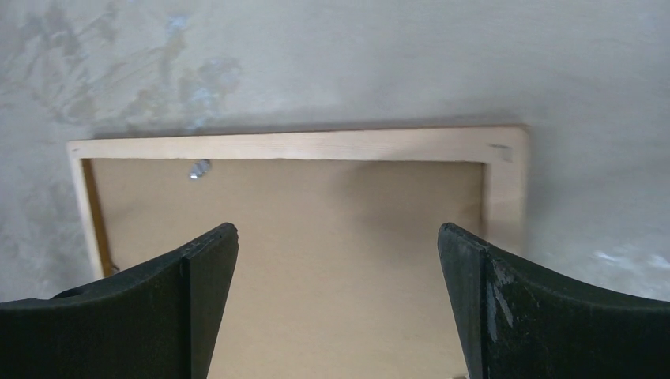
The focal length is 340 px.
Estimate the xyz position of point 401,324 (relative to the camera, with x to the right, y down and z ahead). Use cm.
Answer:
(3.5, 7.6, 20.0)

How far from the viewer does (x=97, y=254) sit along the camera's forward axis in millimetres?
294

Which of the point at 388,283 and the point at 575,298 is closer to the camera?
the point at 575,298

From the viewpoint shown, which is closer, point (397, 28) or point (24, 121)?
point (397, 28)

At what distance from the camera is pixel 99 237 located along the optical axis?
0.961ft

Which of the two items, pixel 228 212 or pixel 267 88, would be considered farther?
pixel 228 212

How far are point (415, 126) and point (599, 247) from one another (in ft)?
0.322

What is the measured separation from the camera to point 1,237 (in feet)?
1.360

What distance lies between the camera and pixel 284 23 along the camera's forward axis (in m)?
0.193

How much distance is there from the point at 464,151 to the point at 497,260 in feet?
0.243

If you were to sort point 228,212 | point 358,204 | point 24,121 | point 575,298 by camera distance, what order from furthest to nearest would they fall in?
point 24,121 → point 228,212 → point 358,204 → point 575,298

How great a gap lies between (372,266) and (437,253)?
3.9 cm

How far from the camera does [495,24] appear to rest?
0.489 ft

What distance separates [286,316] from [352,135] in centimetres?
13.5

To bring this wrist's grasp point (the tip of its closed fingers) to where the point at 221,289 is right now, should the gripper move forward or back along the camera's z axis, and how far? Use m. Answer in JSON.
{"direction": "back", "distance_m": 0.021}

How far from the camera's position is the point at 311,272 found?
22.0cm

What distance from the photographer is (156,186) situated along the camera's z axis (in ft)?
0.869

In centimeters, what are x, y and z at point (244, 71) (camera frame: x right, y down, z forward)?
(-6.0, -7.7, 21.2)

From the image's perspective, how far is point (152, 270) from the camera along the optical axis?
0.300 ft

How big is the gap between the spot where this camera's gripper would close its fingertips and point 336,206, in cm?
5.3

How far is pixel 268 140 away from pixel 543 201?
0.144m

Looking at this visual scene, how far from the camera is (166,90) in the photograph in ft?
0.800

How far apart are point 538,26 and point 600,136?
5.3 cm

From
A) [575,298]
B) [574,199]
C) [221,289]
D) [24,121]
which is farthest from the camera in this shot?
[24,121]

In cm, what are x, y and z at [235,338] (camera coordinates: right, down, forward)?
(-8.3, 11.1, 26.5)

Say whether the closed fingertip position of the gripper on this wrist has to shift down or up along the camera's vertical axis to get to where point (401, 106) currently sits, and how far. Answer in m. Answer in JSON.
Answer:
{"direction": "up", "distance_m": 0.060}

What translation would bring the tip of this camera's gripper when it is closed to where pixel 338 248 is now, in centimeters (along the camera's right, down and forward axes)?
(0.0, 1.7, 5.8)
